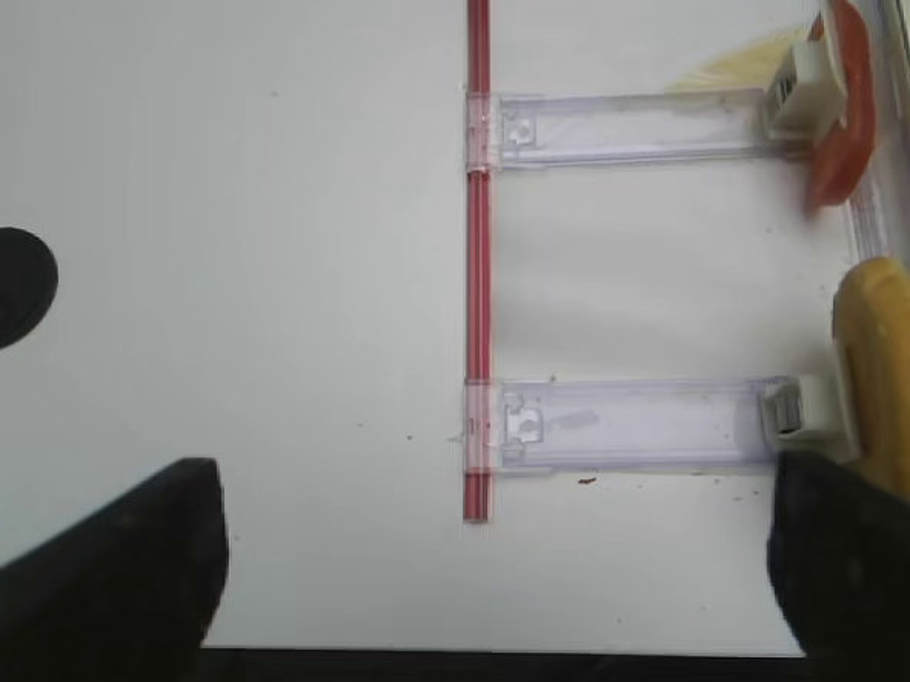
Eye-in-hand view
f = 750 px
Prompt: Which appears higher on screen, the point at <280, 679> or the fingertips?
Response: the fingertips

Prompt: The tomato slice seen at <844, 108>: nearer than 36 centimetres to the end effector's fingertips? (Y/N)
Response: Y

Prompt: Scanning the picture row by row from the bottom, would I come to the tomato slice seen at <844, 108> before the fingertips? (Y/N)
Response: N

